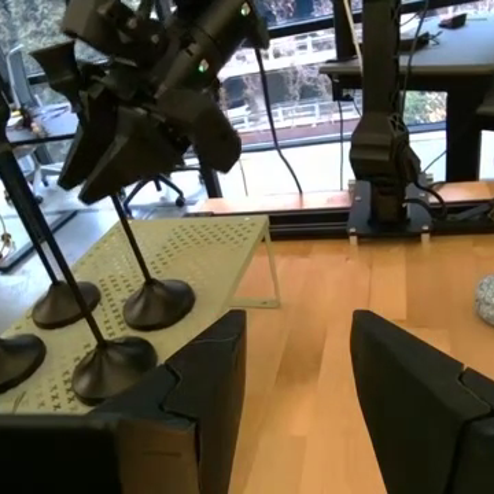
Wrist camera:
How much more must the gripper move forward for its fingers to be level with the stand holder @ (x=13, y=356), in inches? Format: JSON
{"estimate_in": 9}
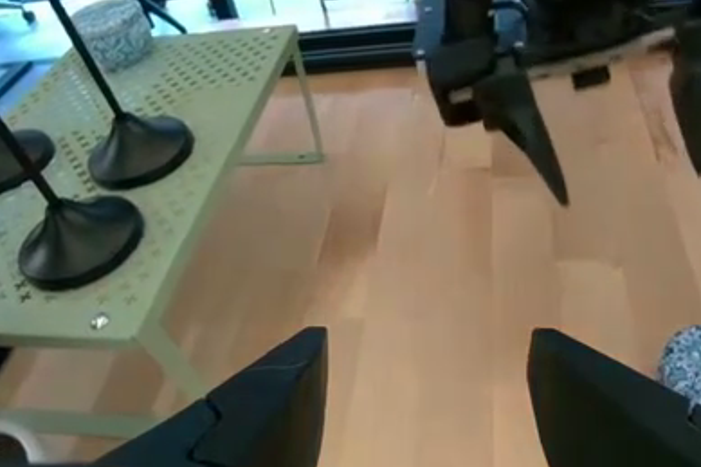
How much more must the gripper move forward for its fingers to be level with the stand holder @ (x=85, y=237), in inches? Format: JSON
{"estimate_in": 8}
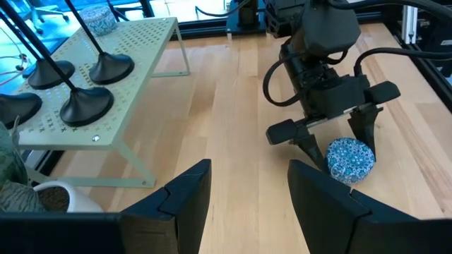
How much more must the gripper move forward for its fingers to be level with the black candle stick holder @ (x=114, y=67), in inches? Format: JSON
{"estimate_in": 10}
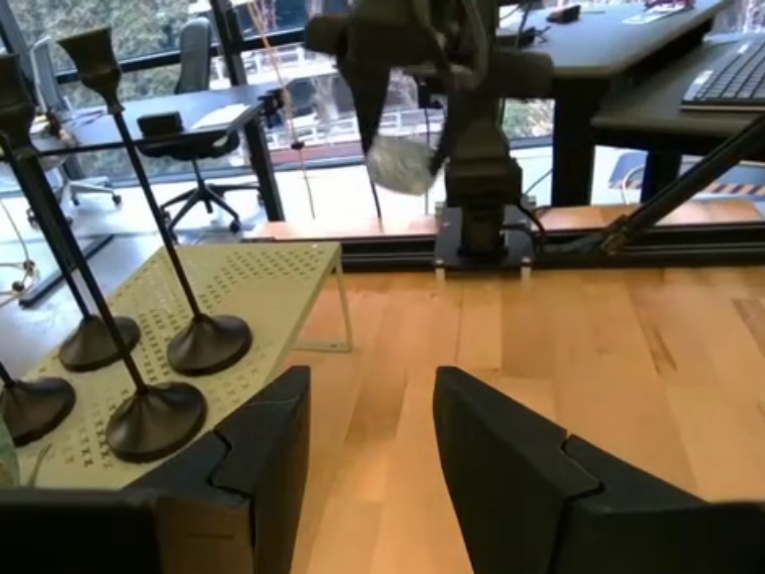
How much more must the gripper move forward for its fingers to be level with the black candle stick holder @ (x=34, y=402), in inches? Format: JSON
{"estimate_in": 9}
